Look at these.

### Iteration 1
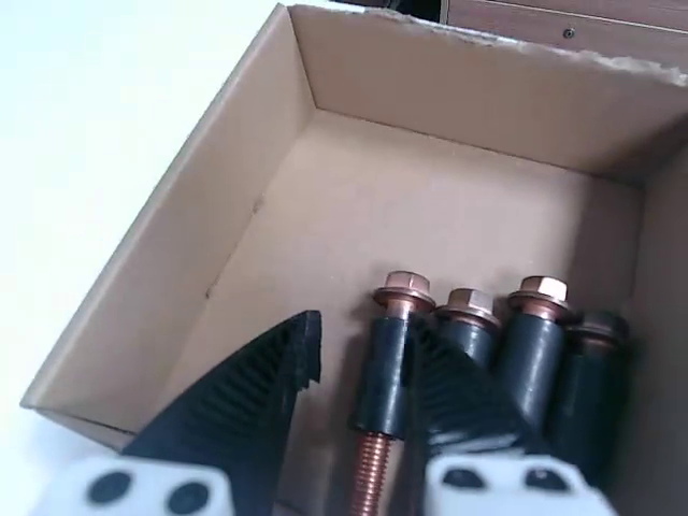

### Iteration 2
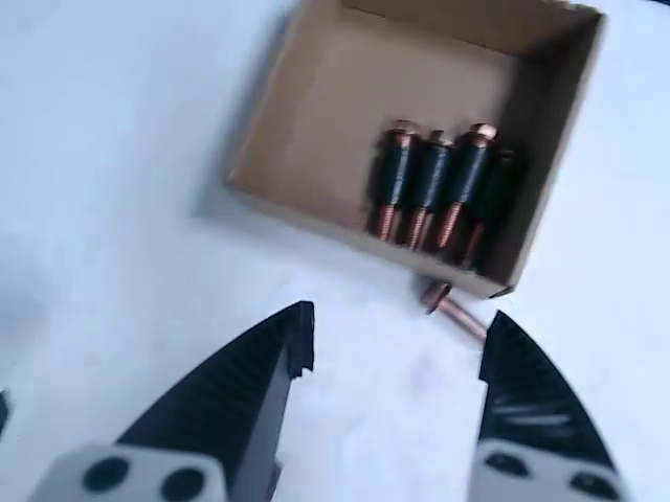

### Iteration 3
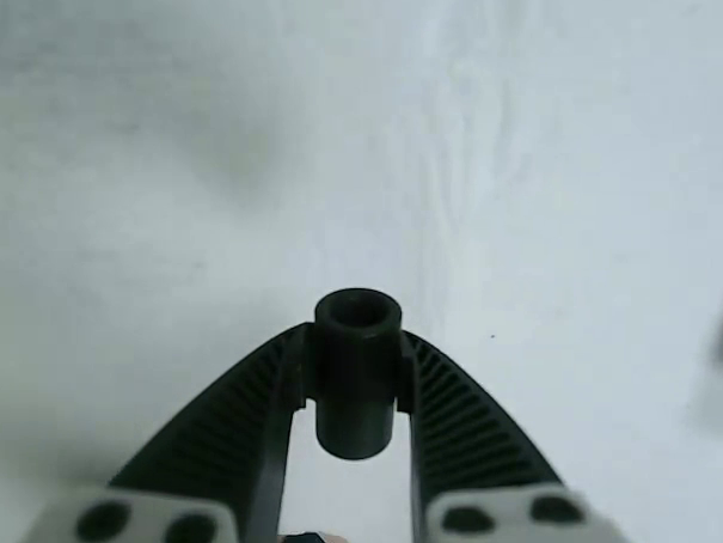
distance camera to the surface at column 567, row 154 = 17.7 cm.
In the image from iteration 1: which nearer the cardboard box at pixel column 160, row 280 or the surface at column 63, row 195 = The cardboard box at pixel column 160, row 280.
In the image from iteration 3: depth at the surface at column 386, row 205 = 18.6 cm.
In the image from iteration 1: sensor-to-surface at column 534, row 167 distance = 19.6 cm.
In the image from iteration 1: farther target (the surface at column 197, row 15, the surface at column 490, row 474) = The surface at column 197, row 15.
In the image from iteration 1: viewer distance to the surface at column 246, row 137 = 18.3 cm.
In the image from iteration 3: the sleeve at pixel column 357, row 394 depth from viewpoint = 13.0 cm.
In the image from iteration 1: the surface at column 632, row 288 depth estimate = 17.0 cm.
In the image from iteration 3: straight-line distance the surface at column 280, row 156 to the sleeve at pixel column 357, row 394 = 9.0 cm.
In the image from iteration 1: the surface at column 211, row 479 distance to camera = 7.5 cm.
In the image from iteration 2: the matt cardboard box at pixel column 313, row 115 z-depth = 29.5 cm.
